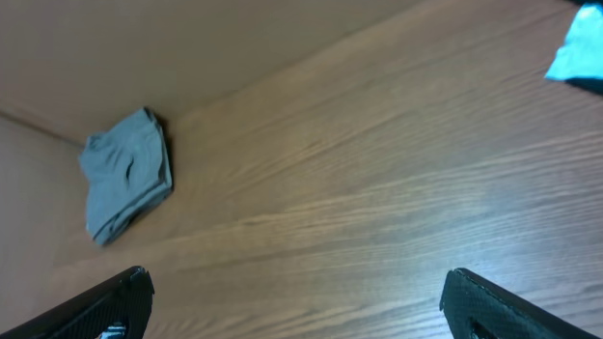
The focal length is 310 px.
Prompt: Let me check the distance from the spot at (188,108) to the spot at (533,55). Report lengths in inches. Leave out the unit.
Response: 29.9

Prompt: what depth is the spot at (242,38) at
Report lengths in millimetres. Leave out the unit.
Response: 670

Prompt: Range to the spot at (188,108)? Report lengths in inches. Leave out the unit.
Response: 33.6

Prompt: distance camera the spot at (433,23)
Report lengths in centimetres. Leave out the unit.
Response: 56.6

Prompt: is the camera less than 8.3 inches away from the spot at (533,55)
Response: No.

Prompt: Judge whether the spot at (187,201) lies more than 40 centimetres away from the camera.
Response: Yes.

